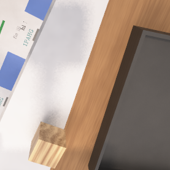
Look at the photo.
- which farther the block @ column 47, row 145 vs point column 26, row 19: point column 26, row 19
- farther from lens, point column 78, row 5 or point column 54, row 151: point column 54, row 151
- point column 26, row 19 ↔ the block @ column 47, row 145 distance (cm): 68.8
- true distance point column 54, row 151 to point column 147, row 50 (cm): 10.1
